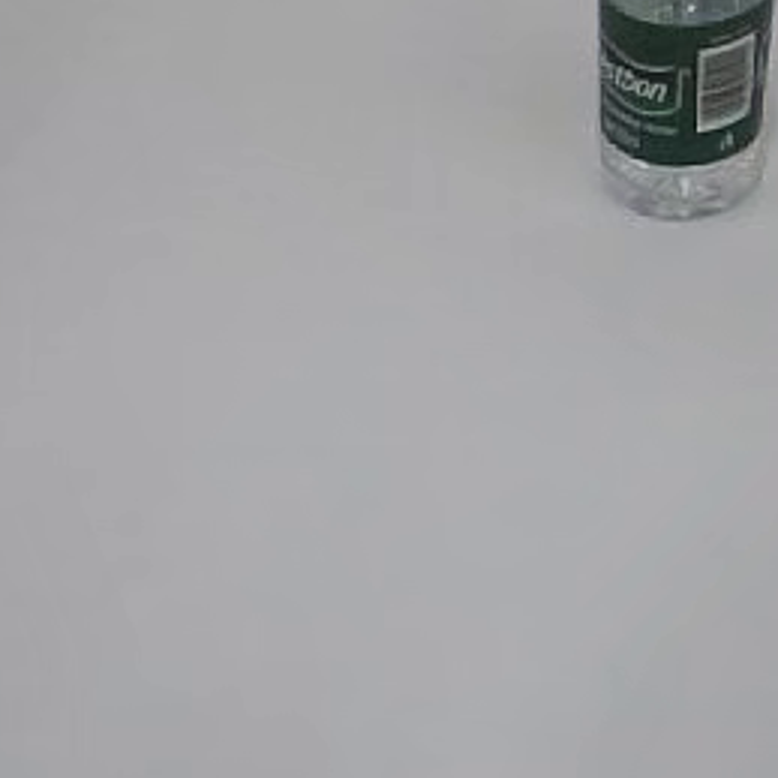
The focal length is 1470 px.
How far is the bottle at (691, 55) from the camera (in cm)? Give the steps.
Real size ≈ 5.6 cm
Opposite edges: (599, 55), (770, 55)
Apparent size = 770 − 599 = 171 px
Distance = focal length × real size ÷ apparent size = 1470 × 5.6 ÷ 171 = 48.1 cm
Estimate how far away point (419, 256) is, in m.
0.52
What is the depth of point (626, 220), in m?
0.53
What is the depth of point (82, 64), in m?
0.59
